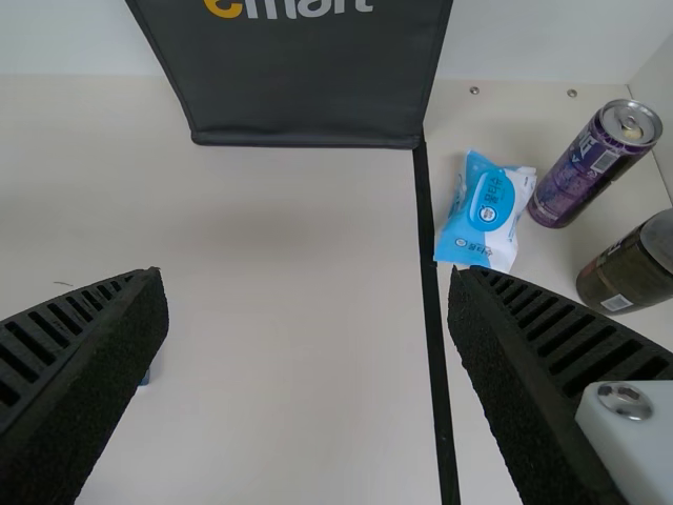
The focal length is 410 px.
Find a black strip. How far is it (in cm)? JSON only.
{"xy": [422, 174], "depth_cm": 53.2}
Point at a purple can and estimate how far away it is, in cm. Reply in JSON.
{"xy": [623, 132], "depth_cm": 37.4}
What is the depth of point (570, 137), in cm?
56.5
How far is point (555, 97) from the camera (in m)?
0.60
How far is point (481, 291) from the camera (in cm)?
9.9
